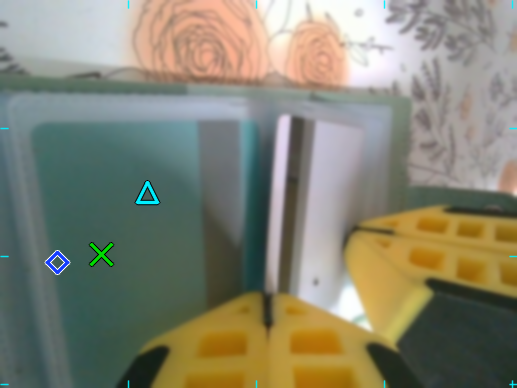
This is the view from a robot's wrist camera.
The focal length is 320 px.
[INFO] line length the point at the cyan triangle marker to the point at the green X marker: 0.7 in
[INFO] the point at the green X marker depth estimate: 2.8 in
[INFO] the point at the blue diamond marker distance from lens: 2.6 in
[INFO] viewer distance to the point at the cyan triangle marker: 2.9 in
